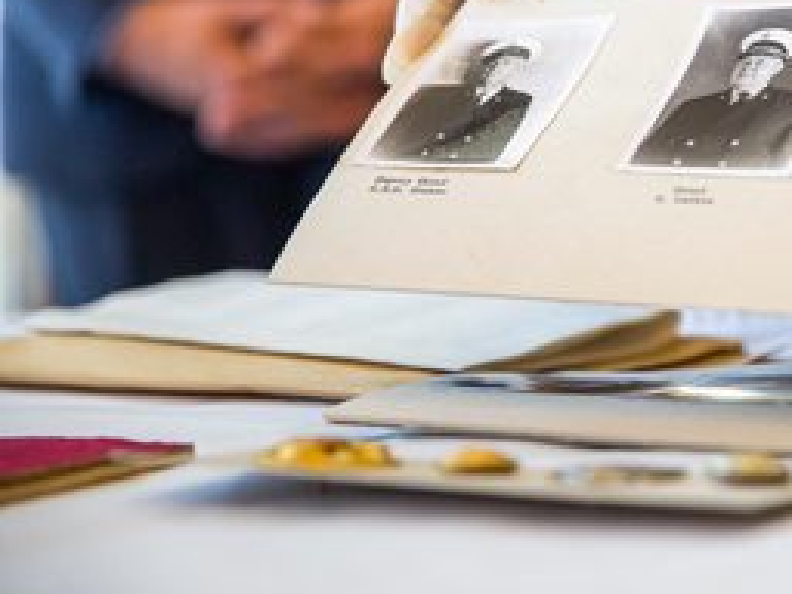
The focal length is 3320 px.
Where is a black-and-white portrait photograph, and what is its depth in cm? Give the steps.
Pixel: (487, 94)
Edges: (372, 162), (607, 20)
Size in the image = √((607 - 372)² + (162 - 20)²) = 275 px
Actual size ≈ 9.4 cm
Distance from the camera = focal length · actual size / size in the image = 3320 · 9.4 / 275 = 113.5 cm
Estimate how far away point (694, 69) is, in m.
1.101
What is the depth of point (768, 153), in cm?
104.6
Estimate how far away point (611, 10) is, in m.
1.155
